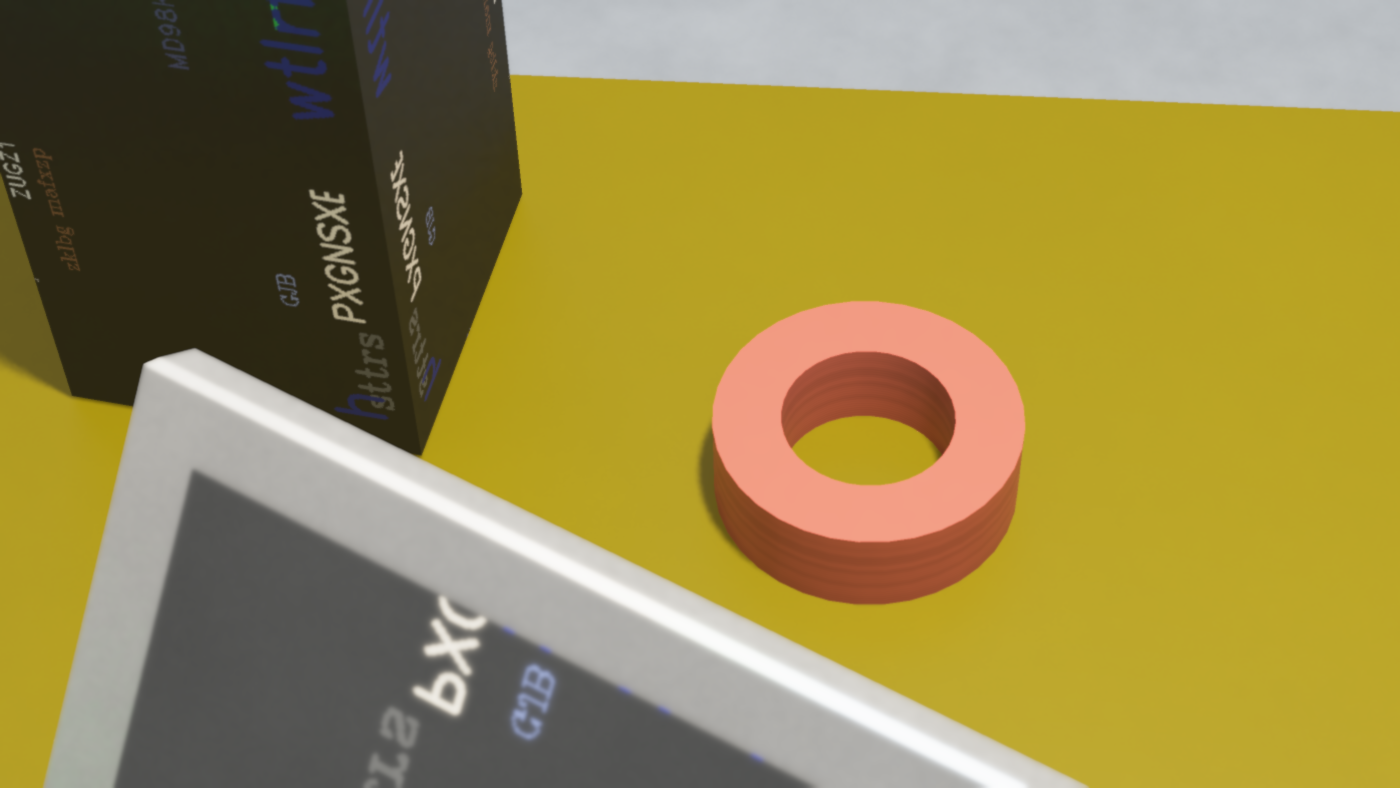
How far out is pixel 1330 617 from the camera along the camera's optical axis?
0.468 metres

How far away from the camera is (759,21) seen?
1566mm

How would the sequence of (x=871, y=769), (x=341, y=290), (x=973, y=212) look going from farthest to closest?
(x=973, y=212) → (x=341, y=290) → (x=871, y=769)

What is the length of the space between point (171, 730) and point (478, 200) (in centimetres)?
24.2

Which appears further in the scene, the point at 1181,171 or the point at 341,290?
the point at 1181,171

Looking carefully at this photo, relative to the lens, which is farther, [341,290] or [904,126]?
[904,126]

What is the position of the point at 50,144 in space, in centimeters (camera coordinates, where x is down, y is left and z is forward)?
(-4.3, 11.3, 45.1)

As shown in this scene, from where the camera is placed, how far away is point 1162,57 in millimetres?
1538

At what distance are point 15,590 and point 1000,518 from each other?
181 millimetres

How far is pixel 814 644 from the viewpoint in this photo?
466 millimetres

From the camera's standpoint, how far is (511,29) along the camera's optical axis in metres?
1.566

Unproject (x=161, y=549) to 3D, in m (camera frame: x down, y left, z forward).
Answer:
(0.016, 0.057, 0.273)

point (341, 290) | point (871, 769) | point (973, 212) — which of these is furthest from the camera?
point (973, 212)

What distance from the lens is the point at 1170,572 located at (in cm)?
47.5

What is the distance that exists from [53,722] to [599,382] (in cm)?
12.2

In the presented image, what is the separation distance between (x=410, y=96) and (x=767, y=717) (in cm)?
22.9

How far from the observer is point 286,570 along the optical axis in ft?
0.872

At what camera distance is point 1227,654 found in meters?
0.463

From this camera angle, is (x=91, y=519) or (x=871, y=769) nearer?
(x=871, y=769)

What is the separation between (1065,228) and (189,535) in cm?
29.4

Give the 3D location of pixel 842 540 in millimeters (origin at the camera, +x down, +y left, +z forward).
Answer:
(26, -25, 458)

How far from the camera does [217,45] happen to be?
16.64 inches

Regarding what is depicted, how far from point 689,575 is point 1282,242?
145 millimetres
